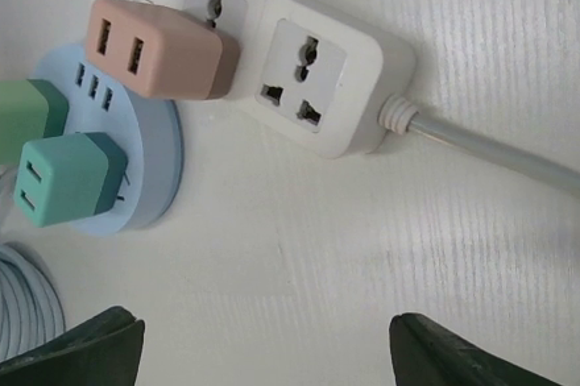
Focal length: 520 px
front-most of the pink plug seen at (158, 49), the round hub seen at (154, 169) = pink plug
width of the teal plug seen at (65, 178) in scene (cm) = 5.4
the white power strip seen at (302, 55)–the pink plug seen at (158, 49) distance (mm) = 54
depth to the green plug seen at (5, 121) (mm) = 263
